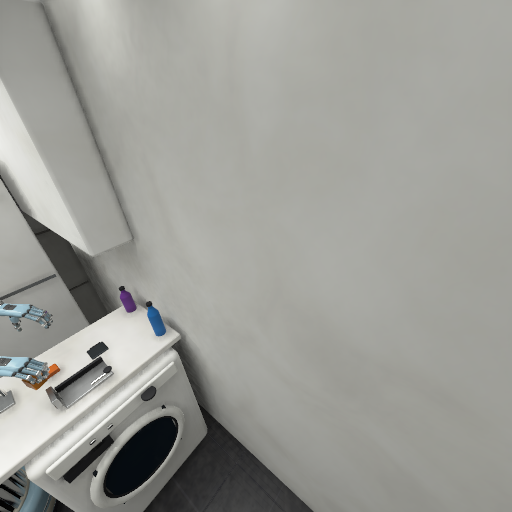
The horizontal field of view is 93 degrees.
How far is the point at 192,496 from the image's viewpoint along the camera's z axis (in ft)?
4.764

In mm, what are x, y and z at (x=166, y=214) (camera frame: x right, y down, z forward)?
(-326, -151, 885)

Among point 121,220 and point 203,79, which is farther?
point 121,220

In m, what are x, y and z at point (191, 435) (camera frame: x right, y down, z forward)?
(-0.415, 1.156, 1.567)

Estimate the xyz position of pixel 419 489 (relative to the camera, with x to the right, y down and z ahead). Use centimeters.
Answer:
(46.1, 65.8, 68.6)

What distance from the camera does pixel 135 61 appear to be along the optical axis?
62.7 centimetres

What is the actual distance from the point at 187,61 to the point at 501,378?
2.802 feet

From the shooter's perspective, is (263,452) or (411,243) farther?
(263,452)

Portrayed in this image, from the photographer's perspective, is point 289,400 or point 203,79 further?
point 289,400

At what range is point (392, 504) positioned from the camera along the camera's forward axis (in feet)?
2.656

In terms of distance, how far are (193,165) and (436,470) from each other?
1.006 metres

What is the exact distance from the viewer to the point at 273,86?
0.434m

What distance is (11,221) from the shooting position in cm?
148.0

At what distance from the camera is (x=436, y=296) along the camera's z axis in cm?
42.1

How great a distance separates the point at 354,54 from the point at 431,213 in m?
0.256

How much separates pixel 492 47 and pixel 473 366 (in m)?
0.476

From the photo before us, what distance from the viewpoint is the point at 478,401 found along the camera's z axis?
459 mm

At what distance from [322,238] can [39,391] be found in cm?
145.2

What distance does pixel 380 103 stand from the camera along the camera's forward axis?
0.349 metres

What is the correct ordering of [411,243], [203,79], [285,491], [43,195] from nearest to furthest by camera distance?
[411,243], [203,79], [43,195], [285,491]

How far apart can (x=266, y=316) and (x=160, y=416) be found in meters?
0.966

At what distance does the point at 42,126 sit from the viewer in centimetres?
83.4

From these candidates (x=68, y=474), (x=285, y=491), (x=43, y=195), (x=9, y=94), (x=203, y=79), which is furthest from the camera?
(x=285, y=491)
